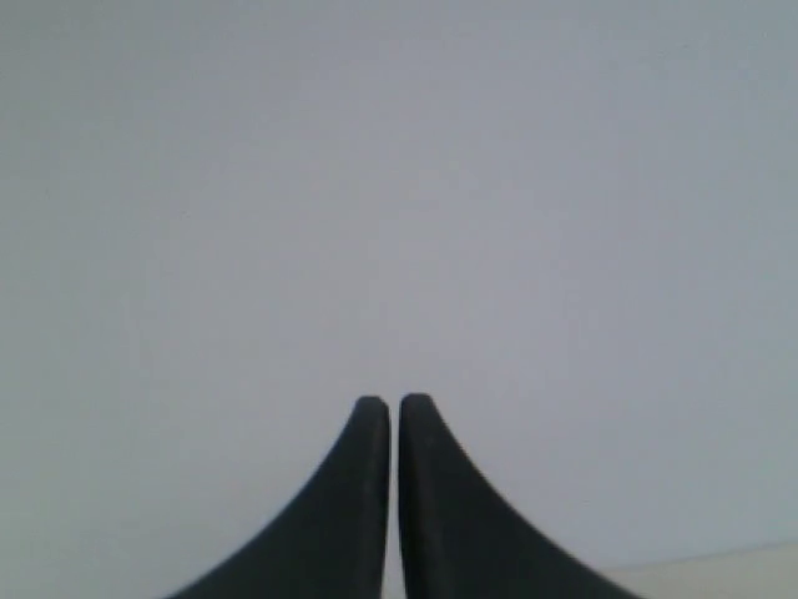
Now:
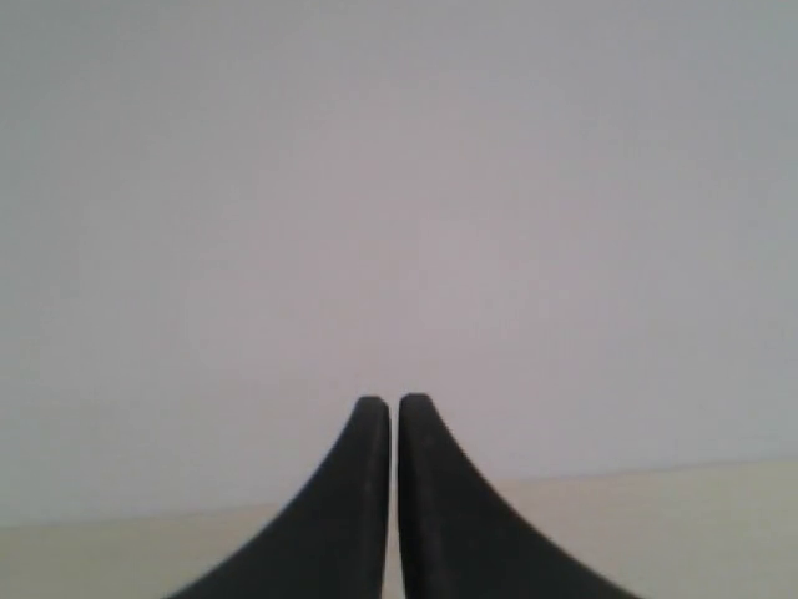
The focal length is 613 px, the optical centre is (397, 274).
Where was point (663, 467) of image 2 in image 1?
[748, 551]
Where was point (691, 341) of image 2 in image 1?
[759, 415]
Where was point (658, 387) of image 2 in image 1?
[731, 466]
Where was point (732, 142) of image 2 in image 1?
[771, 211]
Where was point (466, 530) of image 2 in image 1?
on the gripper
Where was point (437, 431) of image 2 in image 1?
on the gripper
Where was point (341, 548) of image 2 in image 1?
on the gripper
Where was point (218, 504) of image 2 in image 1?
out of view
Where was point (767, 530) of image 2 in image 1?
out of view
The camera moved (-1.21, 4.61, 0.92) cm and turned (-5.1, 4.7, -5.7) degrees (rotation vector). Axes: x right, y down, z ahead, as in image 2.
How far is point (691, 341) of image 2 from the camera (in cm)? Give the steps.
Same point in image 1: (759, 415)
Lens distortion: small
With the camera's turn undone = (759, 415) rotated by (5.1, -4.7, 5.7) degrees = (677, 384)
Disparity in y = 384 − 341 = 43 px
Pixels from centre = 384 − 274 = 110 px
Depth = (focal length × move down − pixels from centre × move ahead) / disparity = (613 × 4.61 − 110 × 0.92) / 43 = (2825.93 − 101.2) / 43 = 2724.73 / 43 = 63.4 cm
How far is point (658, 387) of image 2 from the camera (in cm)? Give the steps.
Same point in image 1: (731, 466)
Lens distortion: small
With the camera's turn undone = (731, 466) rotated by (5.1, -4.7, 5.7) degrees = (645, 429)
Disparity in y = 429 − 387 = 42 px
Pixels from centre = 429 − 274 = 155 px
Depth = (focal length × move down − pixels from centre × move ahead) / disparity = (613 × 4.61 − 155 × 0.92) / 42 = (2825.93 − 142.6) / 42 = 2683.33 / 42 = 63.9 cm
